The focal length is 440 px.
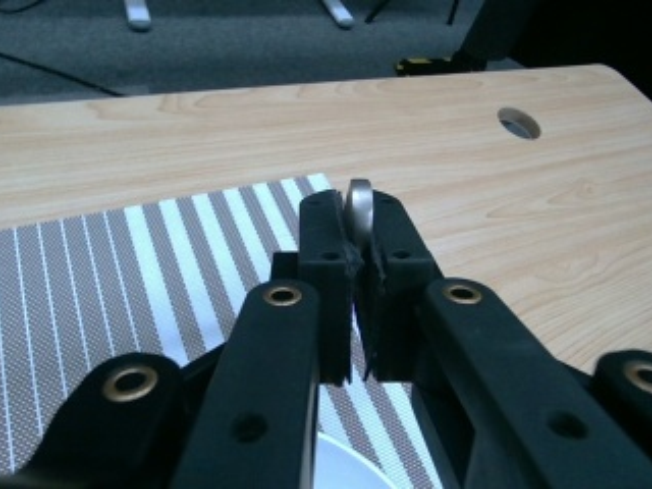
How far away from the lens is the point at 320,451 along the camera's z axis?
22.3 cm

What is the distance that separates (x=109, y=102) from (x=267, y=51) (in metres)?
1.347

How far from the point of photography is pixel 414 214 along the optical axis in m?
0.353

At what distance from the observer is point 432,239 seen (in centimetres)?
34.3

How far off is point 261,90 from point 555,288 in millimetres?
296

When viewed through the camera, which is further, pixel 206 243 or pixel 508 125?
pixel 508 125

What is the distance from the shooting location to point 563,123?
489 millimetres

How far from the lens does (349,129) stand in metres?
0.394

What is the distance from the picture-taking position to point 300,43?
5.384ft

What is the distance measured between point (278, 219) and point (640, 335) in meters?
0.290

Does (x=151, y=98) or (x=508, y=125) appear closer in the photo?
(x=151, y=98)

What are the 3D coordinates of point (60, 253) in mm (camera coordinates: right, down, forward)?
(-161, 6, 265)

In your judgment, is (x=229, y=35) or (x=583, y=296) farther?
(x=229, y=35)

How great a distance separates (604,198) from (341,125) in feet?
0.867

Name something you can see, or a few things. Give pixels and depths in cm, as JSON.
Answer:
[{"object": "fork handle", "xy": [359, 204], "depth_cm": 9.8}]

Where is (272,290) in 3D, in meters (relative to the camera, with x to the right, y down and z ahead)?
(-0.010, 0.008, 0.078)

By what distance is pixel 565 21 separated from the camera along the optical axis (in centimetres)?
133.4

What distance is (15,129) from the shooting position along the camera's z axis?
30.8 centimetres
